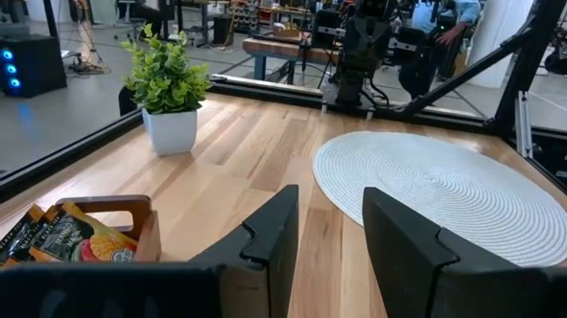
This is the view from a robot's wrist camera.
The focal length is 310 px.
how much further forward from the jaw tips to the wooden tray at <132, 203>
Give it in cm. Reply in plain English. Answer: Projected onto the approach axis, the distance from the fingertips to the wooden tray at <132, 203> comes to 13.5 centimetres.
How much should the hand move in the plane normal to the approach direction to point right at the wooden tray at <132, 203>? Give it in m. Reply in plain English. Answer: Aligning the claw with the wooden tray at <132, 203> in gripper coordinates takes 0.162 metres to the left and 0.080 metres down.
